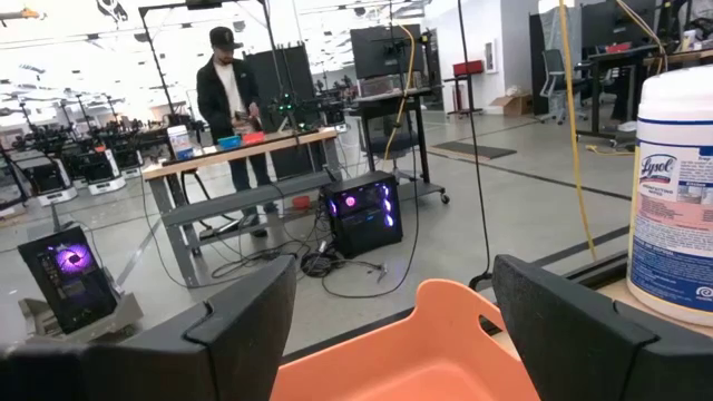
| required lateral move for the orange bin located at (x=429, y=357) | right |
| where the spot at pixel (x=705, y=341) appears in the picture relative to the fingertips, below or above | below |
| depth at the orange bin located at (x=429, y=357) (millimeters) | 314 |
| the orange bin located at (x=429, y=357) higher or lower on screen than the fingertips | lower |
